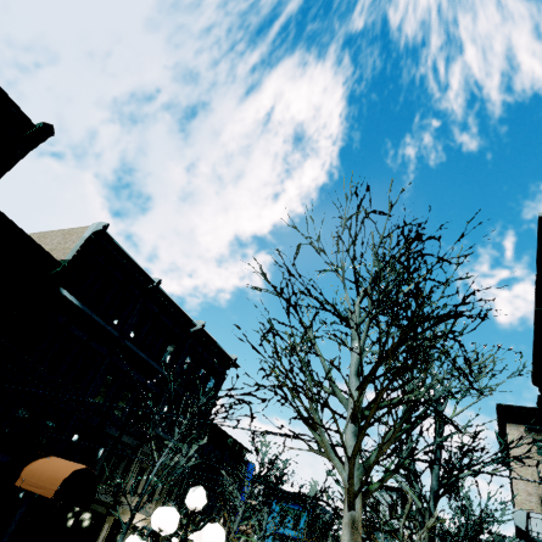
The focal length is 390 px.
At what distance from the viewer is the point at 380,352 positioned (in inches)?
246

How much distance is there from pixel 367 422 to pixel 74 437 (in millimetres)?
19593

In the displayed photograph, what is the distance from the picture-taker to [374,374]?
6.31m

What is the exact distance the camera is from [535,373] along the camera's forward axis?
1219 cm

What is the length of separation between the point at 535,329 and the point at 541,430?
56.2 ft

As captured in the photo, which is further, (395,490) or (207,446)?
(395,490)

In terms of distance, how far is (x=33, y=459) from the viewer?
17.2m

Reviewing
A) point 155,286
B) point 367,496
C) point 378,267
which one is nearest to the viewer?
point 367,496

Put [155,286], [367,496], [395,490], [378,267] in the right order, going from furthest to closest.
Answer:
[395,490] → [155,286] → [378,267] → [367,496]

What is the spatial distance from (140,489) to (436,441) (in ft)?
72.2

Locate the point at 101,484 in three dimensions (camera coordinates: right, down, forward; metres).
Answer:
(-8.81, 10.91, 22.00)

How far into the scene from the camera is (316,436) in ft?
22.5

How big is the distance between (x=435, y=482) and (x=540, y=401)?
14.1 feet

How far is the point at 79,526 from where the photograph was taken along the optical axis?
21005 mm

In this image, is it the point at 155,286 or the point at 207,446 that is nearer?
the point at 155,286

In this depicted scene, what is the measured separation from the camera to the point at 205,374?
96.1ft

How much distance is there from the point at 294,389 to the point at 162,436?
2134cm

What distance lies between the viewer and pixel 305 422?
7121mm

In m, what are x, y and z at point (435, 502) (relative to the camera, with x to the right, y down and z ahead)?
(5.30, 7.30, 13.43)

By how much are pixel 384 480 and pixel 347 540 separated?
3.76ft

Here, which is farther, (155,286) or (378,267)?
(155,286)

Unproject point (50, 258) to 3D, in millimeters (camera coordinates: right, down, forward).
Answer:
(-10101, -678, 18097)

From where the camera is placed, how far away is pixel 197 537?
16.5 feet
